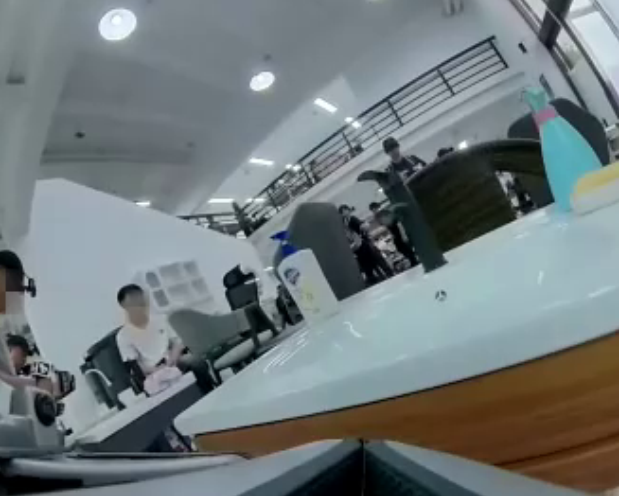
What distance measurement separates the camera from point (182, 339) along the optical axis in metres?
1.459

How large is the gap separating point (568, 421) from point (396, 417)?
10.7 centimetres

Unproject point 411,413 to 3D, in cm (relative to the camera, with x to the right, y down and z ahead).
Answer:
(6.1, 10.3, 15.0)

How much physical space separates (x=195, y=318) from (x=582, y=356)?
1.517 m

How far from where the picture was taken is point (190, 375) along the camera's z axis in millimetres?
1008

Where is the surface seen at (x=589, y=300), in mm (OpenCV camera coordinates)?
(128, 18, 91)

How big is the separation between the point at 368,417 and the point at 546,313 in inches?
5.16

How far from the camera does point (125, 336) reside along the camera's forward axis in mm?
1964

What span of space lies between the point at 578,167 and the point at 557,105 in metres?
0.970

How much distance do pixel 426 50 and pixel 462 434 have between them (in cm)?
719.5

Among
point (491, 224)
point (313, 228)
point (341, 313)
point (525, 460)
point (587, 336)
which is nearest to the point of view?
point (587, 336)

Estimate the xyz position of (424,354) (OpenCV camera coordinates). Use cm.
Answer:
(6.3, 5.8, 14.0)

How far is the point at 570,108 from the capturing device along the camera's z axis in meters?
0.818

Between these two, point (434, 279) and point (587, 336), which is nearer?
point (587, 336)

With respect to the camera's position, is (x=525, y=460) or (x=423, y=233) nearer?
(x=525, y=460)

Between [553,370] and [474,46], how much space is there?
22.892ft

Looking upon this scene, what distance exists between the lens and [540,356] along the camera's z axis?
0.107 meters

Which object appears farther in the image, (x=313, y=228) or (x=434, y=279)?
(x=313, y=228)

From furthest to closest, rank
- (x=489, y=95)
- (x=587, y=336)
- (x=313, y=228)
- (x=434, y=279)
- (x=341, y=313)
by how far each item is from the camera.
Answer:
(x=489, y=95), (x=313, y=228), (x=341, y=313), (x=434, y=279), (x=587, y=336)

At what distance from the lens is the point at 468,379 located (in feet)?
0.423

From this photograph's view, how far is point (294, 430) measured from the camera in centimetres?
20.7

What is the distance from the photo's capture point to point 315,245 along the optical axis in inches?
39.52

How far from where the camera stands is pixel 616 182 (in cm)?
19.9
